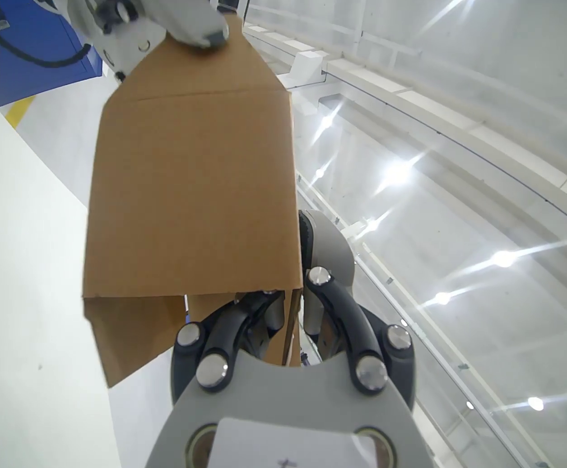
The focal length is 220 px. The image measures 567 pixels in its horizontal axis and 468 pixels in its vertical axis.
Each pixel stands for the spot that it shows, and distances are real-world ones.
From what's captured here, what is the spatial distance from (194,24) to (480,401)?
574.2 cm

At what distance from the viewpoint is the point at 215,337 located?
0.238ft

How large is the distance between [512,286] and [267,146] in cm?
435.7

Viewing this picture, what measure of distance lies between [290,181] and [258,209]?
0.058 ft

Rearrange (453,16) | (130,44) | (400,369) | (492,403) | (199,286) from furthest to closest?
(492,403) > (453,16) > (130,44) > (199,286) > (400,369)

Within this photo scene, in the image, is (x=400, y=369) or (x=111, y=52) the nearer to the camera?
(x=400, y=369)

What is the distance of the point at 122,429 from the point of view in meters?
1.359

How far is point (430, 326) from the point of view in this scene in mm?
3996

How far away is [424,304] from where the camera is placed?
4121 millimetres

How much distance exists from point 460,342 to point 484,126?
3601mm

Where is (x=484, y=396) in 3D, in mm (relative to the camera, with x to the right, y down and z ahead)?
(3469, 2826, 3428)

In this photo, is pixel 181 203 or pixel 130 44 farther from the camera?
pixel 130 44

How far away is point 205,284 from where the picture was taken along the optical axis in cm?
8.6

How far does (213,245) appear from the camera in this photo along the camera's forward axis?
88mm

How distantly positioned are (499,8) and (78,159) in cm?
475.3

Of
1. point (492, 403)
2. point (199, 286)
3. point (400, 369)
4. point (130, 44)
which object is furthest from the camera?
point (492, 403)

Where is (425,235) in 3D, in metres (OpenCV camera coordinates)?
(2.549, 0.018, 3.707)

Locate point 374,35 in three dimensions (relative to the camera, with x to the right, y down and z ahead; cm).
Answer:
(142.6, -309.6, 304.9)

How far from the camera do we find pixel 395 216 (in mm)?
4074

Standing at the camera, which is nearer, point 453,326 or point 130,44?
point 130,44

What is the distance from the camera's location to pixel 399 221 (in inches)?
158.45

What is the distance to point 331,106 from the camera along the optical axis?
444.8 centimetres

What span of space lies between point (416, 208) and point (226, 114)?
170.48 inches
